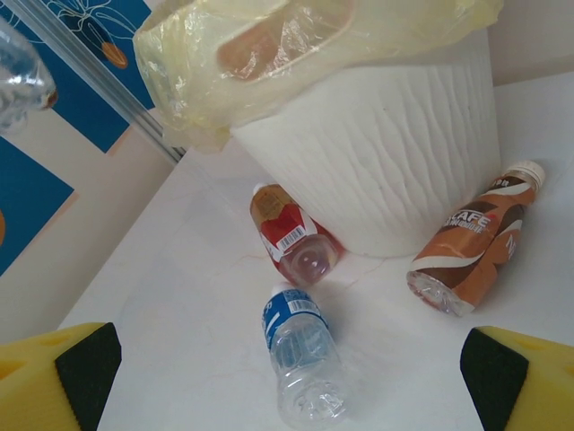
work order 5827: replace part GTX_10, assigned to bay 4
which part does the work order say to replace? GTX_10
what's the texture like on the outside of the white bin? it has raised wavy lines running down its sides.
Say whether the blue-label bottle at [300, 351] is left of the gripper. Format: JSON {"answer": false}
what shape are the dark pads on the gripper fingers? roughly rectangular, flat-faced blocks
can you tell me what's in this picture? a gripper with yellow and black fingers is over a white floor where a few plastic bottles lie around a white bin with a yellowish liner.
